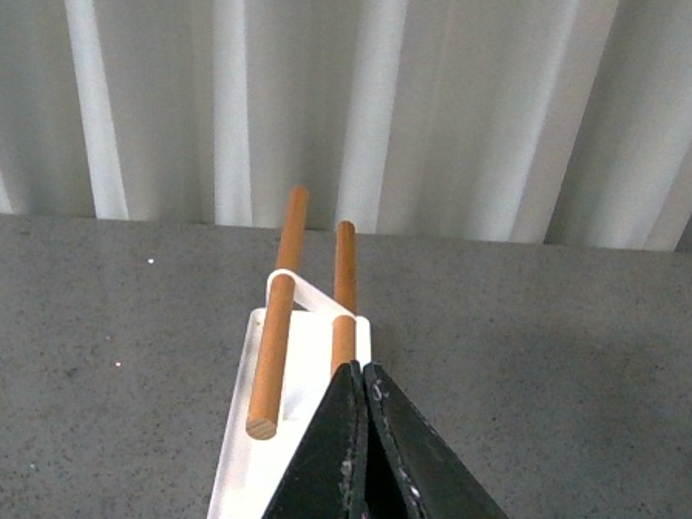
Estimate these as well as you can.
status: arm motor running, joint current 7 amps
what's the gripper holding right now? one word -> nothing
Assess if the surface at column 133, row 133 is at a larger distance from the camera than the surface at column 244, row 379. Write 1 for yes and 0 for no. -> 1
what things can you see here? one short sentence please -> there are two wooden rods, a white tray-like piece with a white band, a speckled grey surface, a pale curtain and black gripper fingers.
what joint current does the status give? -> 7 amps
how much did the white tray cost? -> can't tell from the photo
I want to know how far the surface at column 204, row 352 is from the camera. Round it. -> 51 centimeters
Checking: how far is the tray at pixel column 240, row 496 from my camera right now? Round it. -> 39 centimeters
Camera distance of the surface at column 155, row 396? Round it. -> 47 centimeters
